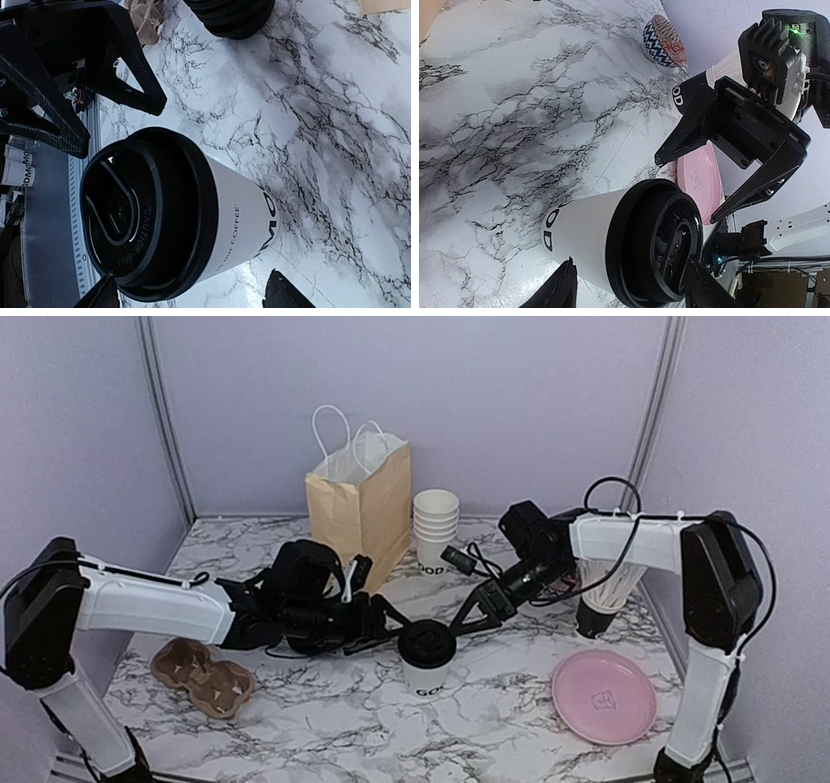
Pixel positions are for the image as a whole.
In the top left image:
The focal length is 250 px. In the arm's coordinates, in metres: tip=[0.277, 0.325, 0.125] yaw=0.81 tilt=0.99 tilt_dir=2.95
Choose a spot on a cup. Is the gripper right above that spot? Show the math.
Cup: pixel (235, 215)
Spot straight below the gripper: (191, 288)
Offset right in the image ≈ 0.009 m
Offset up in the image ≈ 0.032 m
Image right, in the arm's axes = (cos(yaw), sin(yaw)) = (cos(0.81), sin(0.81)) = (0.689, 0.724)
Image up, in the arm's axes = (-sin(yaw), cos(yaw)) = (-0.724, 0.689)
Move = offset right * image right + offset up * image up = 0.009 * (0.689, 0.724) + 0.032 * (-0.724, 0.689) = (-0.017, 0.029) m
Target = tip + move = (0.277, 0.325) + (-0.017, 0.029) = (0.260, 0.354) m
Length of the move = sqrt((-0.017)^2 + 0.029^2) = 0.034 m
Lined up (within 0.02 m)? 0.034 >= 0.02, so no
